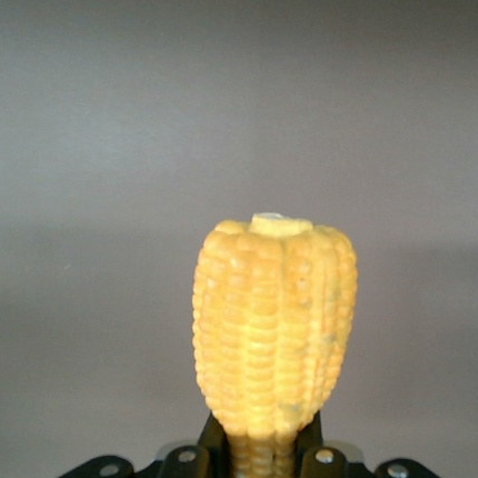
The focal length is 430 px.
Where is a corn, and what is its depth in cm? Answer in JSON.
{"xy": [276, 277], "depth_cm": 11.2}
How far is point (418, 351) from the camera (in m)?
0.409
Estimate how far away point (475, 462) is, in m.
0.428
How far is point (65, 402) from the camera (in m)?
0.445
